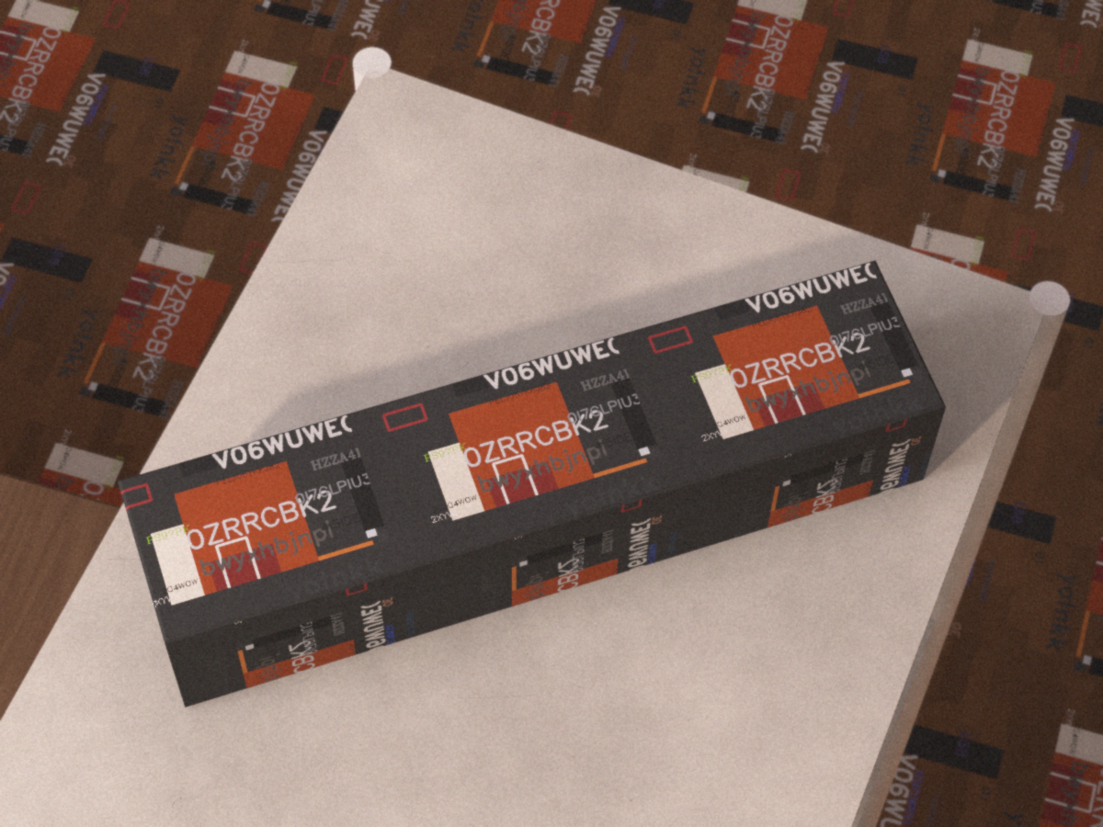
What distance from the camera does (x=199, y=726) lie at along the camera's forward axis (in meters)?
0.60

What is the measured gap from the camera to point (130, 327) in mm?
1893

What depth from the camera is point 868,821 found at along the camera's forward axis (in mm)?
1007

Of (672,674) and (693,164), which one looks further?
(693,164)

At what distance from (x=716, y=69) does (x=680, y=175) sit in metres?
1.36

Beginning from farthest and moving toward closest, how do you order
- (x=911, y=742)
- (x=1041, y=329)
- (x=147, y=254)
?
(x=147, y=254)
(x=911, y=742)
(x=1041, y=329)

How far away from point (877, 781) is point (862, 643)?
37.0 centimetres

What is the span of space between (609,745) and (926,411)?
112 mm

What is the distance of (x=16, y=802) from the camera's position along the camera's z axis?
590 mm

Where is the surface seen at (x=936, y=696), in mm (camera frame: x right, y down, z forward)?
(273, 201, 1752)

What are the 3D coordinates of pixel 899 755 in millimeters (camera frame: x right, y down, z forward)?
(133, 131, 945)

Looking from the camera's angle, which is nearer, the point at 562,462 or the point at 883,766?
the point at 562,462

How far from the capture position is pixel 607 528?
0.59 m

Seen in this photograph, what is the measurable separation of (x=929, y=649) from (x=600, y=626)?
269mm

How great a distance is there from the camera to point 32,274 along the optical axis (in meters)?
1.92

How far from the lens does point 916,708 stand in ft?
2.96

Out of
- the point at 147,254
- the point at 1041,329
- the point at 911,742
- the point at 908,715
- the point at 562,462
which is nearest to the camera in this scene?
the point at 562,462

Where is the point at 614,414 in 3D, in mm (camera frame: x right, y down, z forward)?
(15, 0, 597)

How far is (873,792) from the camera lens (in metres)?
0.98

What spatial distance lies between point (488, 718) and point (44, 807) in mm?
108

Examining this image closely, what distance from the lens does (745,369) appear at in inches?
23.75

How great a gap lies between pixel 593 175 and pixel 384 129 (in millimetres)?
60

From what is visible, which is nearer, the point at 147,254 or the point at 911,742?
the point at 911,742
